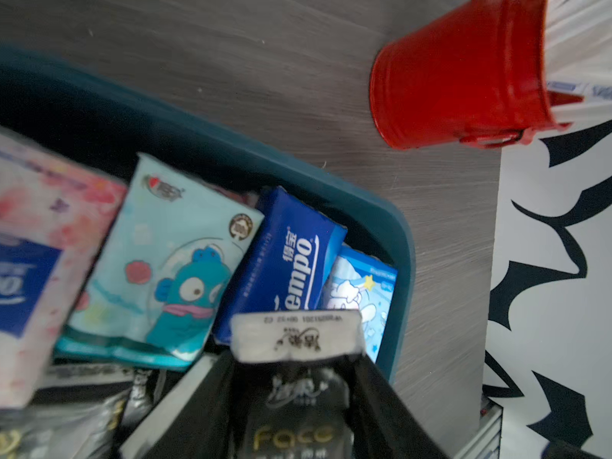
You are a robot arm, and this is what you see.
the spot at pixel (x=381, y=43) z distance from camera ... 230 millimetres
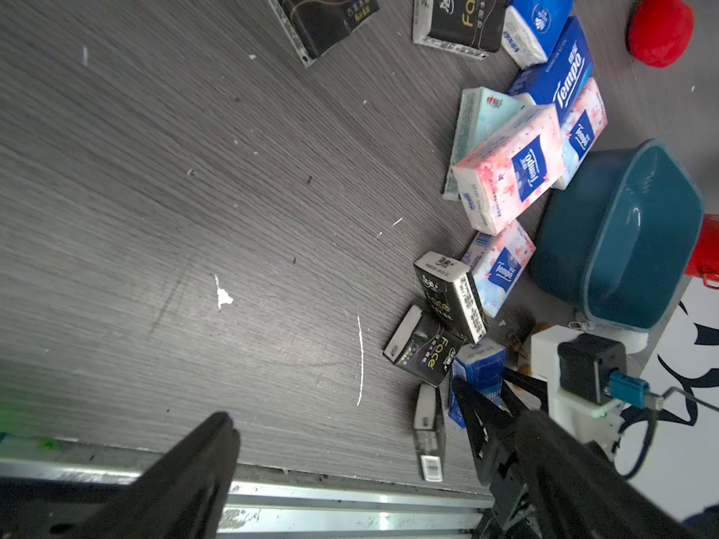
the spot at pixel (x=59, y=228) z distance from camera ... 143 millimetres
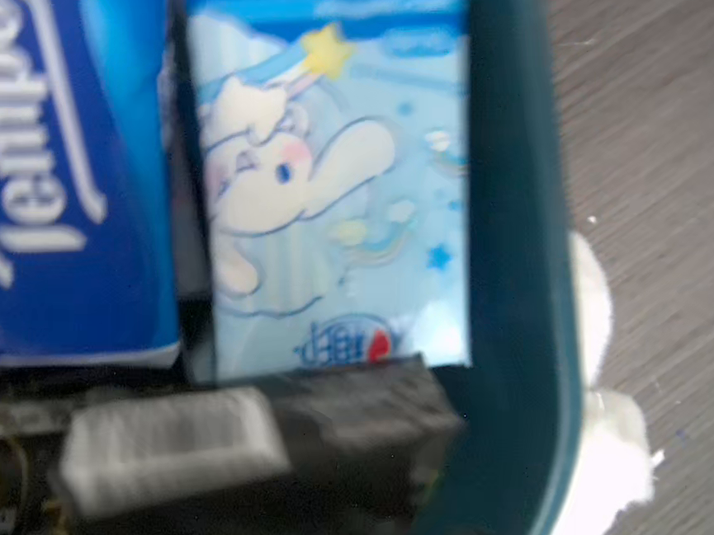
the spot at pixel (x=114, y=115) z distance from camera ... 86 millimetres
